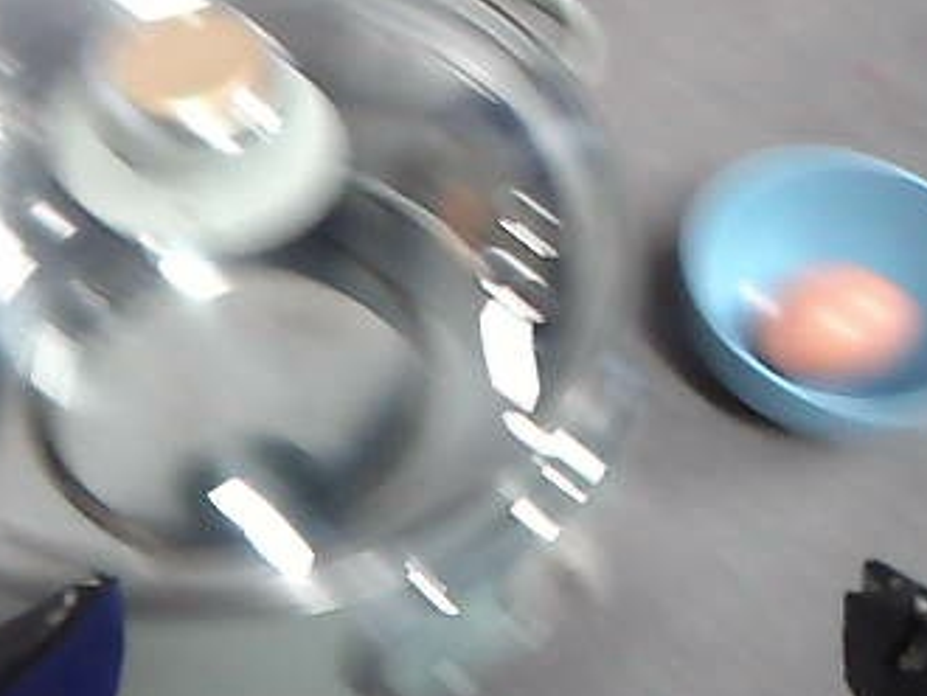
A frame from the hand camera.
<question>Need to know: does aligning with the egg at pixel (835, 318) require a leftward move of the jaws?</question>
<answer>Nope.</answer>
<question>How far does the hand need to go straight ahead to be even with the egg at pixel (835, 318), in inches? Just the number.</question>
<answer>13</answer>
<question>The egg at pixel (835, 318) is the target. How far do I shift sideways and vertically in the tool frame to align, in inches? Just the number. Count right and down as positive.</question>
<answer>[5, 3]</answer>
